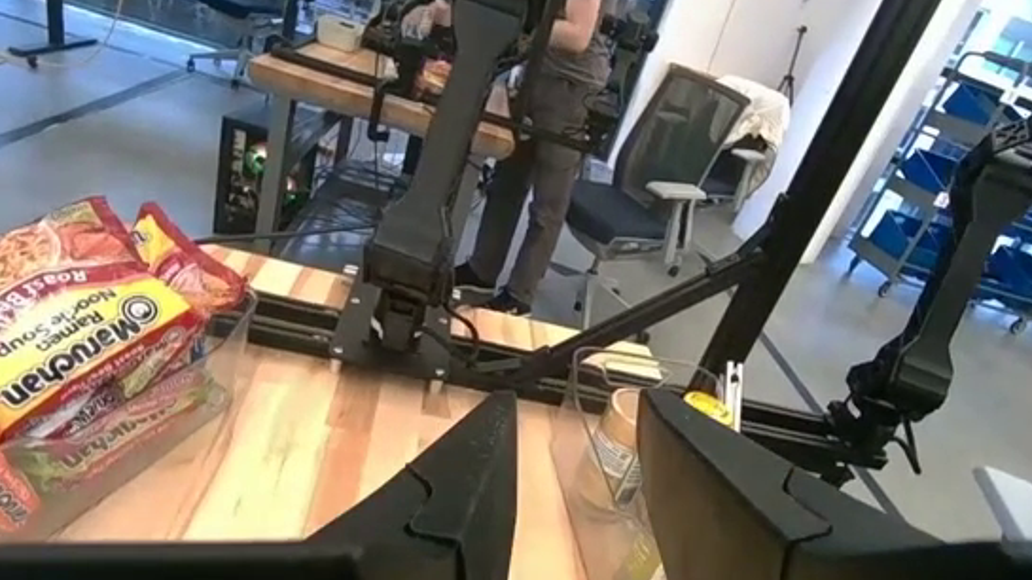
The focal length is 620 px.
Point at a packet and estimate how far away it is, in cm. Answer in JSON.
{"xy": [53, 321], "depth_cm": 37.3}
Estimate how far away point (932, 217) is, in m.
3.96
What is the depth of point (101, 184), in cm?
261.5
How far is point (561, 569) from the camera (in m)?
0.50
